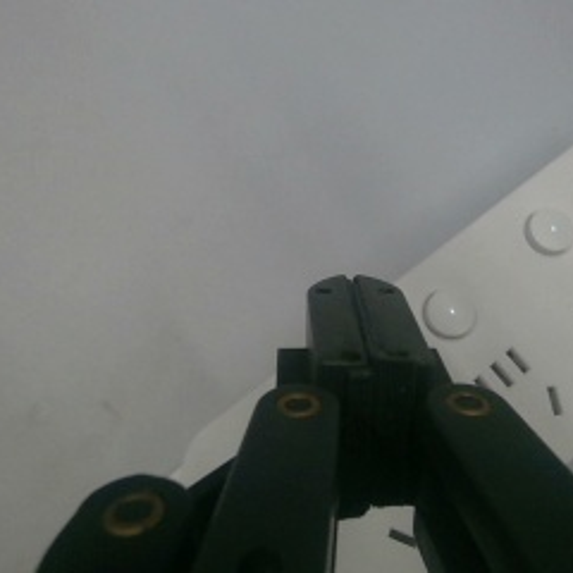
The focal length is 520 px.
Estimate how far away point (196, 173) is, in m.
0.194
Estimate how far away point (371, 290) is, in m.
0.111
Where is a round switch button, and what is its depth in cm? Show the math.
Location: (450, 311)
Opposite edges: (430, 295), (467, 332)
Size in the image = √((467 - 430)² + (332 - 295)²) = 52 px
True size ≈ 1.5 cm
Distance from the camera = focal length × true size / size in the image = 520 × 1.5 / 52 = 15.0 cm
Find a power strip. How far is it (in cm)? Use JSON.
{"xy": [567, 297], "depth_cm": 15.2}
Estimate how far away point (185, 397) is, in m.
0.169
